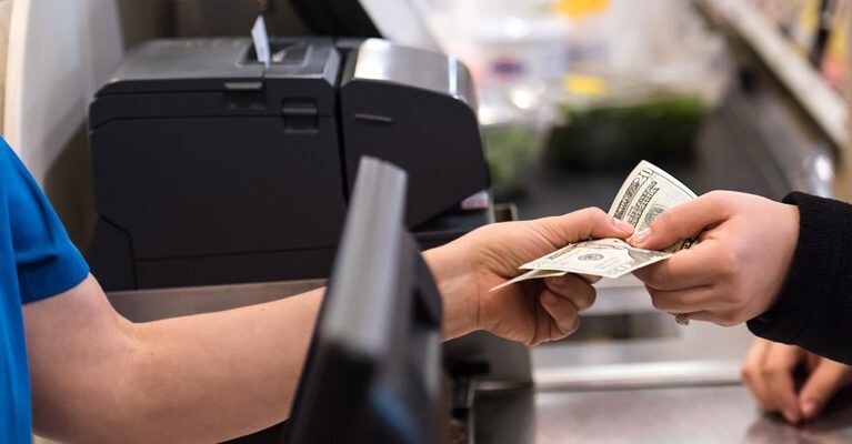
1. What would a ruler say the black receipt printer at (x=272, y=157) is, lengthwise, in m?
0.34 m
